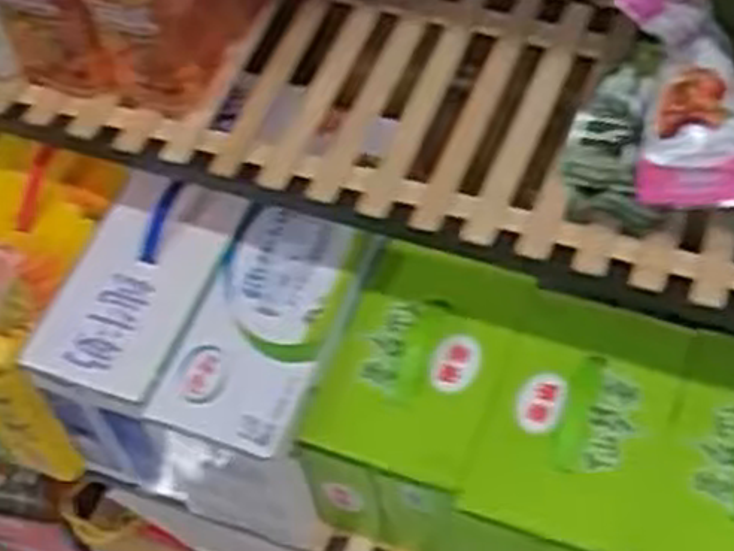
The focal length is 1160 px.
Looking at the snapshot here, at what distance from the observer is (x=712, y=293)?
0.803 meters

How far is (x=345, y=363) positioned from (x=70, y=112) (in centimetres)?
29.7

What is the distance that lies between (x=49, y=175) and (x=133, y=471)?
27.3 centimetres

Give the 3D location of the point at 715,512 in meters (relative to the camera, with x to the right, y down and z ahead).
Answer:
(0.258, 0.176, 0.853)

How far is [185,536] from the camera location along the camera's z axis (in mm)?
1258

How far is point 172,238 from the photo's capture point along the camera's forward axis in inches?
39.14

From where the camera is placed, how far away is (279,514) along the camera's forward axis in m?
1.000

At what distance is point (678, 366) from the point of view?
94.4 cm

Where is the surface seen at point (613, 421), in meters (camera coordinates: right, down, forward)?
(0.193, 0.114, 0.904)

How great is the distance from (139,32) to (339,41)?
0.696 feet

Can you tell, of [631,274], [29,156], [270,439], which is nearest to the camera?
[631,274]

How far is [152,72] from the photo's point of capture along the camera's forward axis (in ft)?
2.883

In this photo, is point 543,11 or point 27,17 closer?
point 27,17

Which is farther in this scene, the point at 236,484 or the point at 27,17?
the point at 236,484

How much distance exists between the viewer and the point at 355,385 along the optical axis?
3.106 ft

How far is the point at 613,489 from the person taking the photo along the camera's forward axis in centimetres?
87.5

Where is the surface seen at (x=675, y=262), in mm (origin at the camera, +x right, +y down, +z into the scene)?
(217, -9, 813)

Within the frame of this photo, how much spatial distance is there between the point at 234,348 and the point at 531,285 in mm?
254

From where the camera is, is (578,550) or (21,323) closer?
(578,550)

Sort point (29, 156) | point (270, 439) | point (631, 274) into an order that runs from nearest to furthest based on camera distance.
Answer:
point (631, 274) < point (270, 439) < point (29, 156)

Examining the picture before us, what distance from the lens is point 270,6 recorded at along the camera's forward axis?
3.211 ft

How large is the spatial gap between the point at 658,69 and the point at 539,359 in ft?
0.824

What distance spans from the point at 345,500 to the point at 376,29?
0.401 meters
